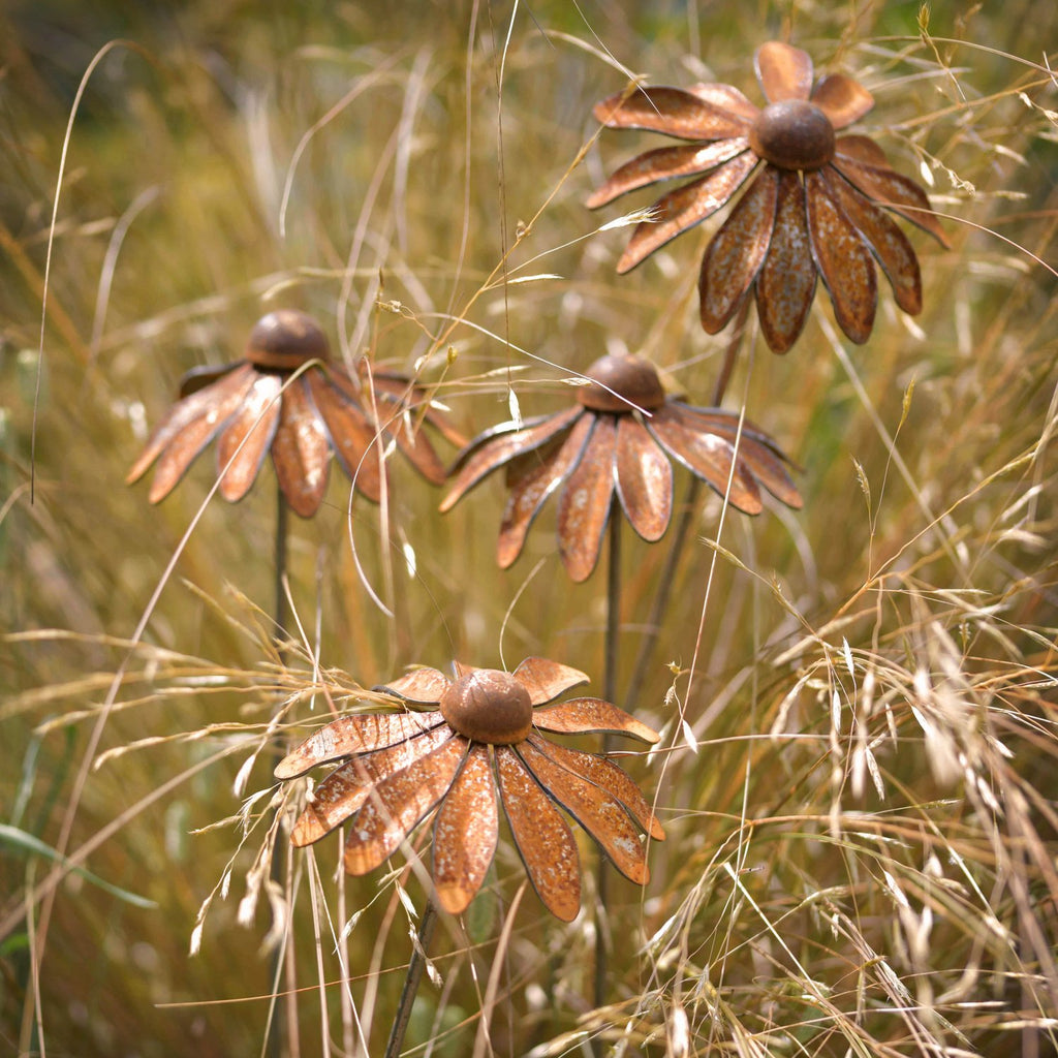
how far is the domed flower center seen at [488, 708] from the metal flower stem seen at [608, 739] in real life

Looks like 17.5 cm.

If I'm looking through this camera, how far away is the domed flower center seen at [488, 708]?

About 53.3 cm.

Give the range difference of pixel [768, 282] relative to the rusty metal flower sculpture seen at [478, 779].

8.5 cm behind.

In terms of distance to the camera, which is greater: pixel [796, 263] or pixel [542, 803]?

The more distant is pixel [796, 263].

